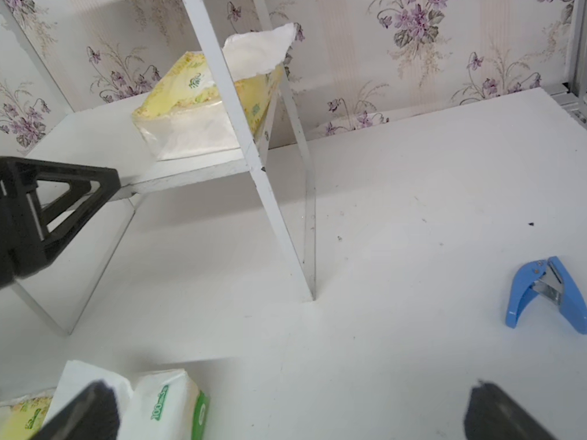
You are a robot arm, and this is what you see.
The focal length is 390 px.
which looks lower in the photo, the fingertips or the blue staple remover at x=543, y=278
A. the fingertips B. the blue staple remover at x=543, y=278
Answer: A
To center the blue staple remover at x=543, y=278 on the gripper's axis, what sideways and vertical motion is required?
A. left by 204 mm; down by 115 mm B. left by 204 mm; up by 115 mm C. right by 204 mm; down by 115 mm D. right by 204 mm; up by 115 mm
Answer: C
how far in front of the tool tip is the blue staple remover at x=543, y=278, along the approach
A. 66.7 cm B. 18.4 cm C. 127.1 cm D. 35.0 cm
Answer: B
